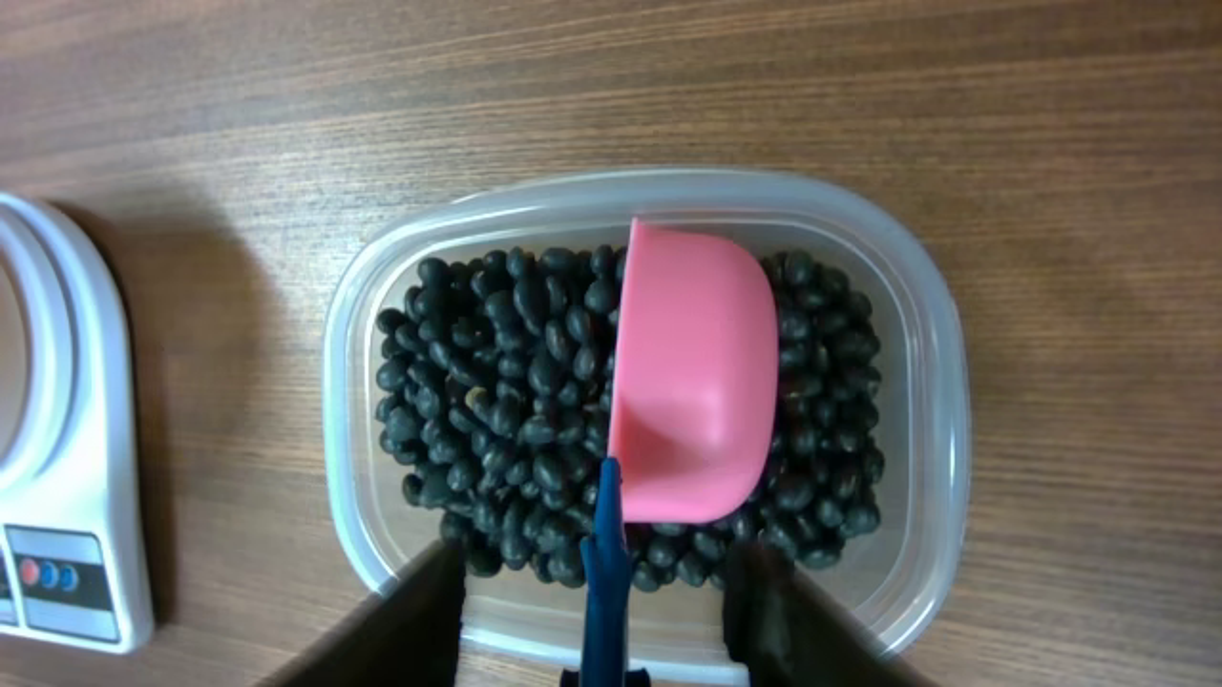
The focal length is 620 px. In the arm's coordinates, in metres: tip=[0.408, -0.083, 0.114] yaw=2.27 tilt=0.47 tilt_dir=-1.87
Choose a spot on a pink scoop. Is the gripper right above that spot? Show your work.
Pink scoop: pixel (694, 403)
Spot straight below the gripper: (651, 502)
Offset right in the image ≈ 0.008 m
Offset up in the image ≈ 0.022 m
Image right, in the arm's axes = (cos(yaw), sin(yaw)) = (cos(2.27), sin(2.27)) = (-0.644, 0.765)
Image up, in the arm's axes = (-sin(yaw), cos(yaw)) = (-0.765, -0.644)
Move = offset right × image right + offset up × image up = 0.008 × (-0.644, 0.765) + 0.022 × (-0.765, -0.644) = (-0.022, -0.008) m
Target = tip + move = (0.408, -0.083) + (-0.022, -0.008) = (0.386, -0.091) m
Length of the move = √((-0.022)² + (-0.008)²) = 0.023 m
Lined up (within 0.02 m)? 0.023 ≥ 0.02, so no
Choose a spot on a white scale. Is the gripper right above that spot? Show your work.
White scale: pixel (73, 579)
Spot straight below the gripper: (651, 502)
Offset right in the image ≈ -0.294 m
Offset up in the image ≈ -0.085 m
Image right, in the arm's axes = (cos(yaw), sin(yaw)) = (cos(2.27), sin(2.27)) = (-0.644, 0.765)
Image up, in the arm's axes = (-sin(yaw), cos(yaw)) = (-0.765, -0.644)
Move = offset right × image right + offset up × image up = -0.294 × (-0.644, 0.765) + (-0.085) × (-0.765, -0.644) = (0.254, -0.170) m
Target = tip + move = (0.408, -0.083) + (0.254, -0.170) = (0.662, -0.253) m
Length of the move = √(0.254² + (-0.170)²) = 0.306 m
Lined up (within 0.02 m)? 0.306 ≥ 0.02, so no
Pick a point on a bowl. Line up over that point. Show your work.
Bowl: pixel (774, 210)
Spot straight below the gripper: (651, 502)
Offset right in the image ≈ 0.023 m
Offset up in the image ≈ 0.063 m
Image right, in the arm's axes = (cos(yaw), sin(yaw)) = (cos(2.27), sin(2.27)) = (-0.644, 0.765)
Image up, in the arm's axes = (-sin(yaw), cos(yaw)) = (-0.765, -0.644)
Move = offset right × image right + offset up × image up = 0.023 × (-0.644, 0.765) + 0.063 × (-0.765, -0.644) = (-0.063, -0.023) m
Target = tip + move = (0.408, -0.083) + (-0.063, -0.023) = (0.345, -0.106) m
Length of the move = √((-0.063)² + (-0.023)²) = 0.067 m
Lined up already (within 0.02 m)? 0.067 ≥ 0.02, so no
